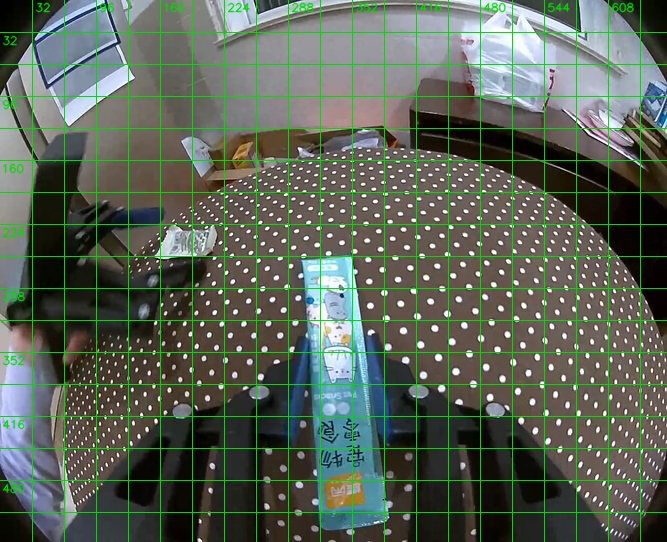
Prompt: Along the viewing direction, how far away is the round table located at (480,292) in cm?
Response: 13.3 cm

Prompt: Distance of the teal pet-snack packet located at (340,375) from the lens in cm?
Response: 11.3 cm

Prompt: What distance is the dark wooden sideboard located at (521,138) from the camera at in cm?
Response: 37.6 cm

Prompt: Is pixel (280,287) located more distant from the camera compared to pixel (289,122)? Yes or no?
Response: No

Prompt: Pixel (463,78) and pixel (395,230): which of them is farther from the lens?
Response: Pixel (463,78)

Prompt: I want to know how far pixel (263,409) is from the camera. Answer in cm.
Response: 6.9 cm

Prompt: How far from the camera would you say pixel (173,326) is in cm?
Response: 15.8 cm

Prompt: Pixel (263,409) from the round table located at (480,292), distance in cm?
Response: 12.9 cm

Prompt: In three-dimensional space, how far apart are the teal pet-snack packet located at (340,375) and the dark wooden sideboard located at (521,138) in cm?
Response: 58.7 cm

